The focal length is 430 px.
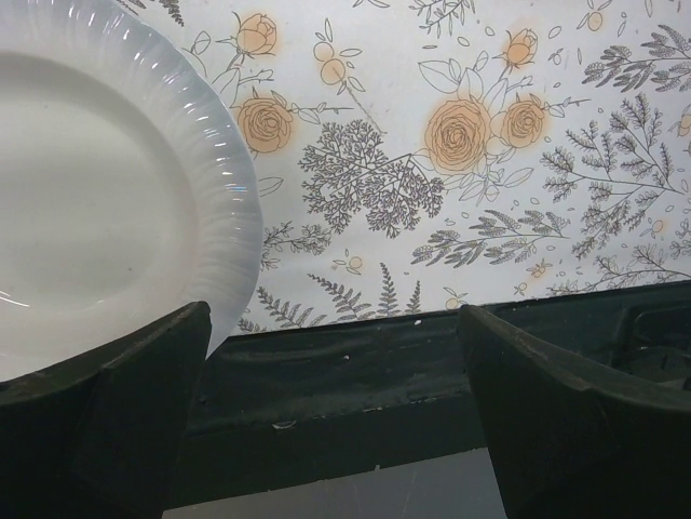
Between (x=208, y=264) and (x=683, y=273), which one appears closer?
(x=208, y=264)

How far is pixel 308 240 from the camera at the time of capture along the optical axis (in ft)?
0.77

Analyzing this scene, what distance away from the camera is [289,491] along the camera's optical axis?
0.29 metres

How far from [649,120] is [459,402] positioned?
0.725 feet

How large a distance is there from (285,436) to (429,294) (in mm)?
131

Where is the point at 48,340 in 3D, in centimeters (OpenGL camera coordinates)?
(-13.7, -3.6, -19.8)

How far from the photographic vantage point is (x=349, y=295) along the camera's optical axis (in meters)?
0.25

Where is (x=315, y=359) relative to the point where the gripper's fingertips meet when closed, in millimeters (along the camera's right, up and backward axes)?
(-12, -41, -113)

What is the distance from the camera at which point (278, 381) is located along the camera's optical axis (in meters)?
0.26

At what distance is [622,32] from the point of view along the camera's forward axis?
0.776 feet

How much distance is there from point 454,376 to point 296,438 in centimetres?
11.6

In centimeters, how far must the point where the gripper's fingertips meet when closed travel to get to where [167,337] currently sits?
5.7

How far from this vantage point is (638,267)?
30.1cm

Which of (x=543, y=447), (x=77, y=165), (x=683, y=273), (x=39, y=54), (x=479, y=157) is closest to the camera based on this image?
(x=543, y=447)

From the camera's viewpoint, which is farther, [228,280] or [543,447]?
[228,280]

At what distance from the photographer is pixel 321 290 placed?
0.807 ft

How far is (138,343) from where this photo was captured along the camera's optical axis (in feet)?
0.34

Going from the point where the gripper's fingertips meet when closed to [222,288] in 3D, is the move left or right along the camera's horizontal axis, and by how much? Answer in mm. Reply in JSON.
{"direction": "left", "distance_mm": 51}

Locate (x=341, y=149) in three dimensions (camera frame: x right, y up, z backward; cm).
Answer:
(0.2, 5.9, -22.1)

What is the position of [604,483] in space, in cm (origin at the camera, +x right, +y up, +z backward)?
(4.5, -3.7, -7.1)

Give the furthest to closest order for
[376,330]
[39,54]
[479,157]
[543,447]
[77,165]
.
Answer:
1. [376,330]
2. [479,157]
3. [77,165]
4. [39,54]
5. [543,447]

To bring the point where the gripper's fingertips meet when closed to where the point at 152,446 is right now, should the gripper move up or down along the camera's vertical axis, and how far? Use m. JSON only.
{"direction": "down", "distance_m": 0.028}

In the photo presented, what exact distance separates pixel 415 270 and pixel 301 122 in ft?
0.36

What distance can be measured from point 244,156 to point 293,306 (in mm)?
100

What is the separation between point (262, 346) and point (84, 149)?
0.14 meters

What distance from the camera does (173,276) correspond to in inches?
7.93

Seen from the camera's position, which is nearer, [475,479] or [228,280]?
[228,280]
